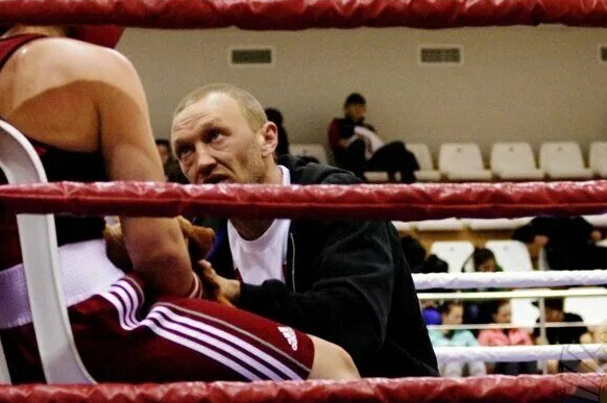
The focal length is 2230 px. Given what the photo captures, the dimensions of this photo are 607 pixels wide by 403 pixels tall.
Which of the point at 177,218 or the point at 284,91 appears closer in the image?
the point at 177,218

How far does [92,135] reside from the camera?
292 centimetres

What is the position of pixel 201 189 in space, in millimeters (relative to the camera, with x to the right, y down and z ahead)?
(-117, -14, 2574)

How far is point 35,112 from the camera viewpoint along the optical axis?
285cm

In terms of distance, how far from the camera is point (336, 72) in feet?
63.0

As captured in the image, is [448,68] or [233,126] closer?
[233,126]

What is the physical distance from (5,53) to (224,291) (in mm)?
609

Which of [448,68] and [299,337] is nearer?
[299,337]

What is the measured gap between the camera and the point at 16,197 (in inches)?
98.6

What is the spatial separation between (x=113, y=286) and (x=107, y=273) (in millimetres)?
56

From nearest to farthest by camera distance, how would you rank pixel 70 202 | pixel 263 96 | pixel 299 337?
pixel 70 202 < pixel 299 337 < pixel 263 96

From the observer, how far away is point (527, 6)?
2686 mm

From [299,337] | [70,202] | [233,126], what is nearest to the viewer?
[70,202]

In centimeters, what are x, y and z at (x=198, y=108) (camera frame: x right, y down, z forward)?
(-18, -16, 383)

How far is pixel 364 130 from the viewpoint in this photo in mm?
17578

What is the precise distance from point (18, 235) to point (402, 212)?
54 centimetres

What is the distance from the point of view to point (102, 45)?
338cm

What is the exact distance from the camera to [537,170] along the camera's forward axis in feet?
61.9

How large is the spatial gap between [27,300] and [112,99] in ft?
0.92

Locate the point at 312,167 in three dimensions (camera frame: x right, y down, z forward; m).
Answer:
(0.02, -0.06, 4.13)

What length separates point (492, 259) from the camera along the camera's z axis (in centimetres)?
1239

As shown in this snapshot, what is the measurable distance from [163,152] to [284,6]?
41.2ft

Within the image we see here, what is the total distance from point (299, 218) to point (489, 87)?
1715 cm
